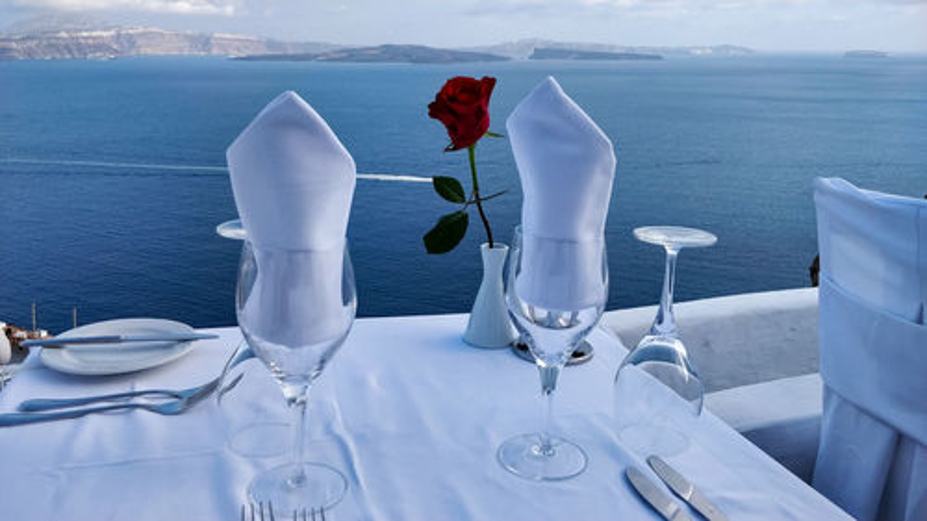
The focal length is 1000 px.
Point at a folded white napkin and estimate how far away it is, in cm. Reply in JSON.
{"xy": [293, 221], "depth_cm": 78.8}
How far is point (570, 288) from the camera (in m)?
0.858
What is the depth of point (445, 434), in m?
0.943
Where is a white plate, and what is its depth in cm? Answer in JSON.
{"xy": [117, 351], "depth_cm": 107.6}
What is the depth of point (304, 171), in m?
0.805
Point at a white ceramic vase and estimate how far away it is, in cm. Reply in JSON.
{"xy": [490, 303], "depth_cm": 115.5}
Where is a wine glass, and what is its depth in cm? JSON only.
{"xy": [295, 351], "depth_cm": 80.0}
